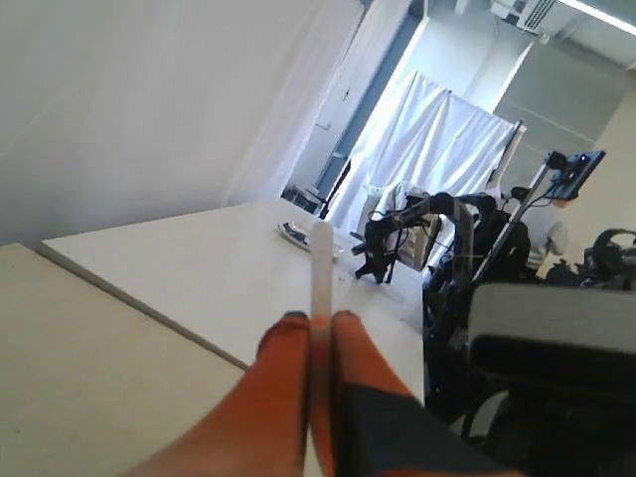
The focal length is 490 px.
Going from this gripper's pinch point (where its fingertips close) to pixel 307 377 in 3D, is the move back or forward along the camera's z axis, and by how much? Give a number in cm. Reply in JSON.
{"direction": "back", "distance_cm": 3.0}

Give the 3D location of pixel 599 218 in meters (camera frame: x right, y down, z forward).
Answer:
(2.964, 0.016, 5.174)

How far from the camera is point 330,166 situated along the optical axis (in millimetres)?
5295

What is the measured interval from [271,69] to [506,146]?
2.984m

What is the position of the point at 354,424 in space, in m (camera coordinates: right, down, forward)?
(0.005, 0.030, 0.071)

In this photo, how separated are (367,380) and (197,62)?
1186 millimetres

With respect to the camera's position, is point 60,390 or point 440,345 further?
point 440,345

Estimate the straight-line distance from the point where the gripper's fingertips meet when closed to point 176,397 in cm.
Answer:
61.9

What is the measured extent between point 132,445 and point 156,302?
1.170 ft

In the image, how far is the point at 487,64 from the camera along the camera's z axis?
18.637 ft

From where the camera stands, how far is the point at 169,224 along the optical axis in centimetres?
133.0

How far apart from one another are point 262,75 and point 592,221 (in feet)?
15.774

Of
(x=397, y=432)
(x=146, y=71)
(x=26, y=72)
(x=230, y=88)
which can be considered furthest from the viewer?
(x=230, y=88)

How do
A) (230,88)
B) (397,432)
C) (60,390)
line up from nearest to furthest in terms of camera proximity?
(397,432) < (60,390) < (230,88)

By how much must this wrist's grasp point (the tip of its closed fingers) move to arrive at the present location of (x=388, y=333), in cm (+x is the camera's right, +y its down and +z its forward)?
(18.8, 27.9, 118.5)

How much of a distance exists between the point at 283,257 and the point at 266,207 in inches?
24.36

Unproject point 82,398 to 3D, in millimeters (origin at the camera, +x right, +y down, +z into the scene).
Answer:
(-279, 217, 589)

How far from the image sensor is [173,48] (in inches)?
41.48

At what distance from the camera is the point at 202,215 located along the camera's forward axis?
5.113ft

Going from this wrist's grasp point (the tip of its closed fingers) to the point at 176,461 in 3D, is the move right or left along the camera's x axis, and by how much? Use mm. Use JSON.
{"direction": "left", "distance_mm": 19}

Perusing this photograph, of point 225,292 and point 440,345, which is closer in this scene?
point 225,292

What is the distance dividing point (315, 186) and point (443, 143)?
1636 mm

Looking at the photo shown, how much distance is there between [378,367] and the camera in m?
0.089

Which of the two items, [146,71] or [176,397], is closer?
[176,397]

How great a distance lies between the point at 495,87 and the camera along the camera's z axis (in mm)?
5644

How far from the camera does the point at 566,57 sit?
17.927ft

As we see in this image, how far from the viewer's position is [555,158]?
1784mm
